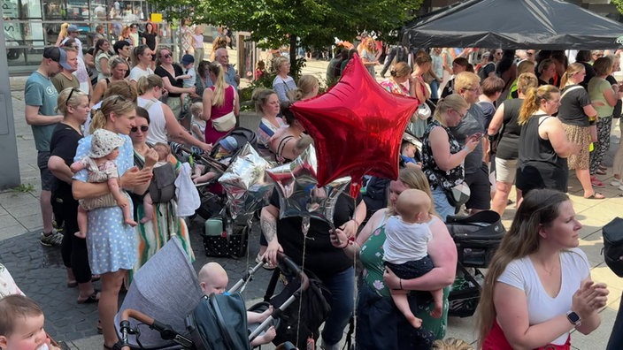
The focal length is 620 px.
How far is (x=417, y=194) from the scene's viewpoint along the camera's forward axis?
3.51 meters

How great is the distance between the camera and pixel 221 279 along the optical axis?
11.0ft

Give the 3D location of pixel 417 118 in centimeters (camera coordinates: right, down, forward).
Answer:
(133, -70, 781)

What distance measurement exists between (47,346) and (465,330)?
340 centimetres

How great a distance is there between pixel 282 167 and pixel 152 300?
1375 millimetres

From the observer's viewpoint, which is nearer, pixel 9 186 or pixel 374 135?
pixel 374 135

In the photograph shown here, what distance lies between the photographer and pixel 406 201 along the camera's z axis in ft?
11.3

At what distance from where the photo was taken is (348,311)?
4.38m

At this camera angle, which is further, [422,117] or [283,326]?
[422,117]

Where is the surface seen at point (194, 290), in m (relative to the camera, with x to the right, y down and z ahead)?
(-0.60, 0.59, 3.17)

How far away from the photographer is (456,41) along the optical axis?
8.56 m

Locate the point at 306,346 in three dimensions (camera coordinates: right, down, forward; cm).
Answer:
(-3, 106, 386)

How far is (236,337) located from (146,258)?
219cm

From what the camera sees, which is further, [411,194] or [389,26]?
[389,26]

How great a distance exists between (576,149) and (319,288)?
4134mm

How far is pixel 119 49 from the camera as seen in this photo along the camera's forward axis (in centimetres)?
1108

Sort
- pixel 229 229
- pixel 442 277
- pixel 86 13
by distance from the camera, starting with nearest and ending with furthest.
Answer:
pixel 442 277
pixel 229 229
pixel 86 13

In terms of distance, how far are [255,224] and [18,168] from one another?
3.51 m

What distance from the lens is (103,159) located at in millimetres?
4273

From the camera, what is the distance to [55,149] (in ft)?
16.4

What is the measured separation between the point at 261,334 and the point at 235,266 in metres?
2.95

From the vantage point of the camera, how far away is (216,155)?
6887 millimetres

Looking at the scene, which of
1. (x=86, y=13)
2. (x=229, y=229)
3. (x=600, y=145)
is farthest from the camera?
(x=86, y=13)
